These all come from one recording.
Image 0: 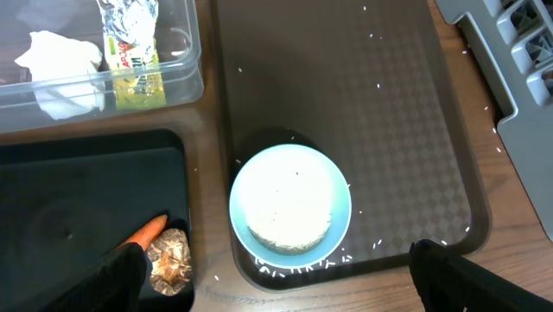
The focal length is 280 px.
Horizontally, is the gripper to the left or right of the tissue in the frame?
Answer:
right
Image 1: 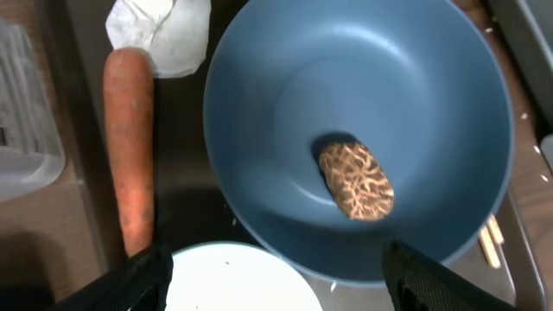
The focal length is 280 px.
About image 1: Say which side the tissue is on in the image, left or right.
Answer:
left
